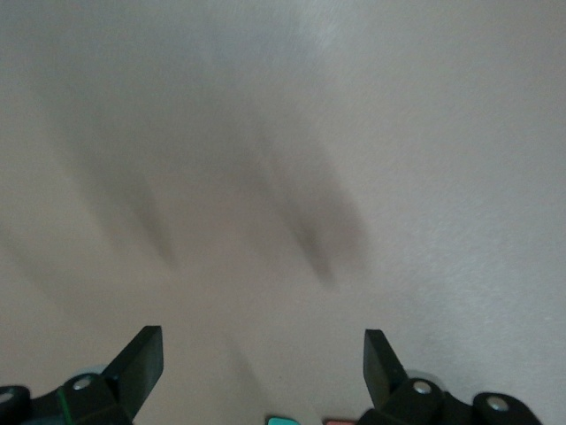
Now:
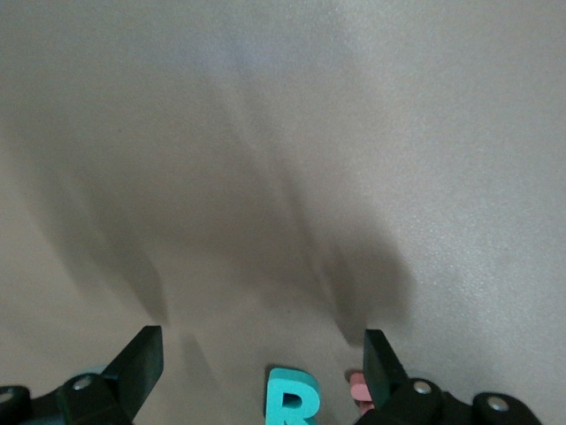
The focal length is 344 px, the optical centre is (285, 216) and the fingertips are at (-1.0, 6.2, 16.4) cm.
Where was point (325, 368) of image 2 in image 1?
[307, 418]
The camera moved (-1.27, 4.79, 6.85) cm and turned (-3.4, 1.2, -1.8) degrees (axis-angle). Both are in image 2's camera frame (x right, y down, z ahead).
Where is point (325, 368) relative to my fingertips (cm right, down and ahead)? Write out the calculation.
Same point in image 1: (307, 418)
Lens distortion: small
Without the rotation = (307, 418) rotated by (3.4, -1.2, 1.8) degrees = (293, 392)
Shift in x = 293 - 325 = -32 px
Pixels from centre = 293 - 285 = 8 px
Depth = (focal length * move right - pixels from centre * move ahead) / shift = (344 * (-1.27) - 8 * 6.85) / (-32) = (-436.88 - 54.8) / (-32) = -491.68 / (-32) = 15.4 cm
Right of the camera = (x - centre x) * depth / focal length = (325 - 285) * 15.4 / 344 = 1.8 cm
Down from the camera = (y - centre y) * depth / focal length = (368 - 216) * 15.4 / 344 = 6.8 cm
Offset = (right, down, depth) - fingertips = (1.8, 6.8, 15.4) - (-1.0, 6.2, 16.4) = (2.8, 0.6, -1.0) cm
Would the fingertips close on that exact spot? maybe
